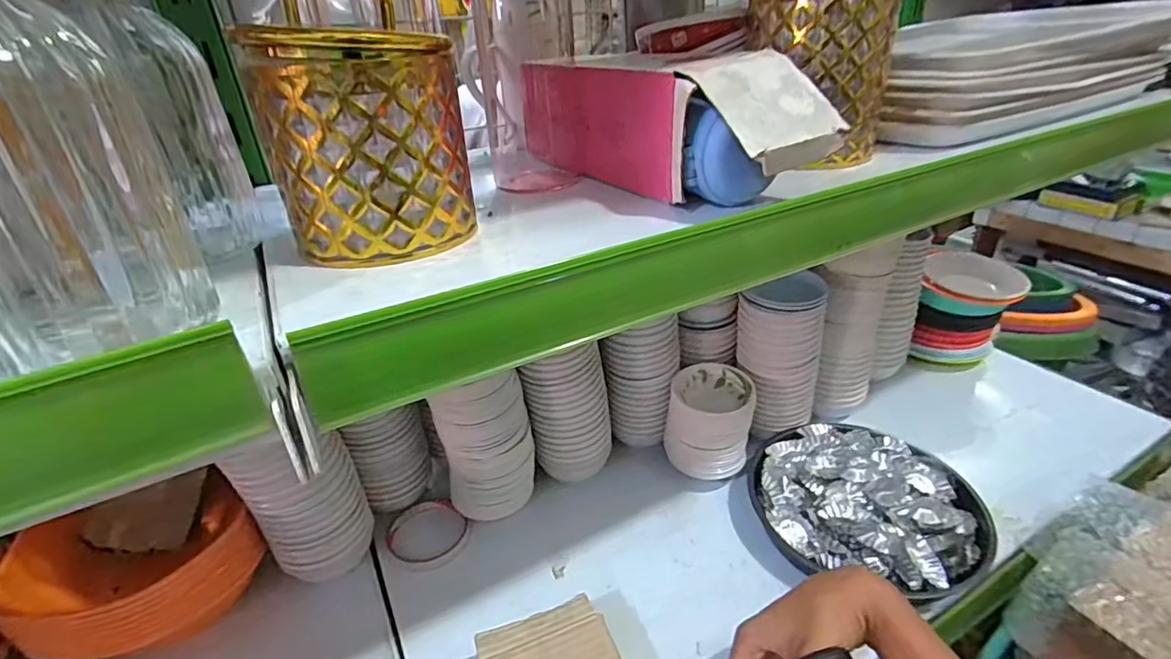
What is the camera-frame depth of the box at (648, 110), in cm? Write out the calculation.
Edge pixels: (525, 135), (848, 124)
Physical span across the line of sight ≈ 22.3 cm
Apparent span = √((848 - 525)² + (135 - 124)²) = 323 px
Focal length ≈ 550 px
Distance = focal length · physical span / apparent span = 550 · 22.3 / 323 = 38.0 cm
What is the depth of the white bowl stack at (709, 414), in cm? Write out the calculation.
Edge pixels: (709, 363), (709, 481)
Physical span across the line of sight ≈ 13.2 cm
Apparent span = 481 - 363 = 118 px
Distance = focal length · physical span / apparent span = 550 · 13.2 / 118 = 61.5 cm
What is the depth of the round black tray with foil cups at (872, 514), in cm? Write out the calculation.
Edge pixels: (748, 484), (995, 550)
Physical span across the line of sight ≈ 25.9 cm
Apparent span = √((995 - 748)² + (550 - 484)²) = 256 px
Distance = focal length · physical span / apparent span = 550 · 25.9 / 256 = 55.6 cm
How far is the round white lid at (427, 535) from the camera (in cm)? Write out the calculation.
Edge pixels: (385, 536), (469, 536)
Physical span across the line of sight ≈ 8.6 cm
Apparent span = 469 - 385 = 84 px
Distance = focal length · physical span / apparent span = 550 · 8.6 / 84 = 56.3 cm
